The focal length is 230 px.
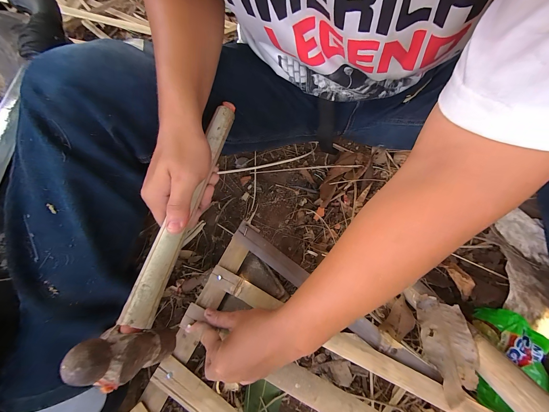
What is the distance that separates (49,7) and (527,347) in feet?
2.702

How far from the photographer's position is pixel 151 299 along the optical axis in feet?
0.651

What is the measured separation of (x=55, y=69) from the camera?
24.1 cm

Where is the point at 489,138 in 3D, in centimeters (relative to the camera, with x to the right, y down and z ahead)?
(13.1, -4.1, 14.1)

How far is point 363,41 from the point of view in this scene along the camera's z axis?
0.224 m

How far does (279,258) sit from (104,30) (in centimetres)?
91.7

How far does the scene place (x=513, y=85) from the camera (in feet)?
0.420

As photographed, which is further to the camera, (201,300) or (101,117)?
(201,300)

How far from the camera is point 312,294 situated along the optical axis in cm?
22.7

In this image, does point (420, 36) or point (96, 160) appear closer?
point (420, 36)

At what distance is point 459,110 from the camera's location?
0.150m

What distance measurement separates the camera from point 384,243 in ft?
0.589

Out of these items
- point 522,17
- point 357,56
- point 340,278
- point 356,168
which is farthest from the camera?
point 356,168

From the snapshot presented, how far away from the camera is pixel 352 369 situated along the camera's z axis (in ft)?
1.158

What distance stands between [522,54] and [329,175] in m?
0.361

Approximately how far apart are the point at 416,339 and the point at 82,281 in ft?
1.541

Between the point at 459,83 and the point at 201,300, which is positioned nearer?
the point at 459,83

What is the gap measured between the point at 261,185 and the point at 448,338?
1.269 feet

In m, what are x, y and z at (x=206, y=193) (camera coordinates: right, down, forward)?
(-0.075, -0.014, 0.255)

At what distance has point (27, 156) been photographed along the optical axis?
0.261 m

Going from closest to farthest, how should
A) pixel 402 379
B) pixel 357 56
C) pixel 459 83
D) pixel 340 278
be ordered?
pixel 459 83 < pixel 340 278 < pixel 357 56 < pixel 402 379

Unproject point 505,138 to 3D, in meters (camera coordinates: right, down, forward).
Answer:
(0.137, -0.040, 0.138)

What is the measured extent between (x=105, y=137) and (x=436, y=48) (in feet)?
1.156
